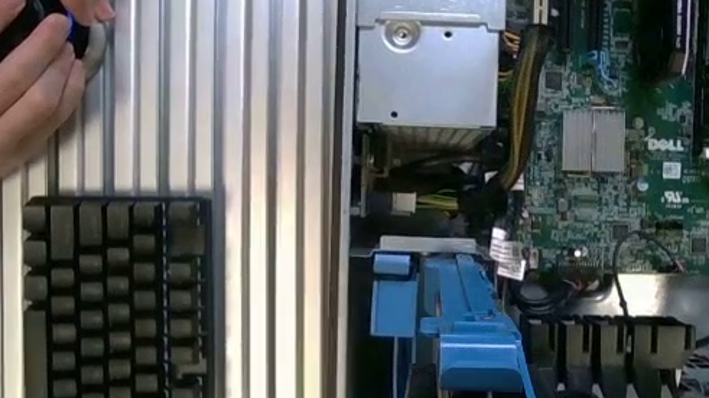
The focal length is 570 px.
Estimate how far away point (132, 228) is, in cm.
38.7
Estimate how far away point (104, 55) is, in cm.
41.7
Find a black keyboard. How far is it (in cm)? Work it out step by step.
Pixel: (117, 280)
Endpoints: (27, 373), (207, 370)
Size in the image = sqrt((207 - 27)^2 + (373 - 370)^2) = 180 px
Real size: about 12.0 cm
Distance = focal length * real size / size in the image = 570 * 12.0 / 180 = 38.0 cm
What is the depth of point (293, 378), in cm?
42.9
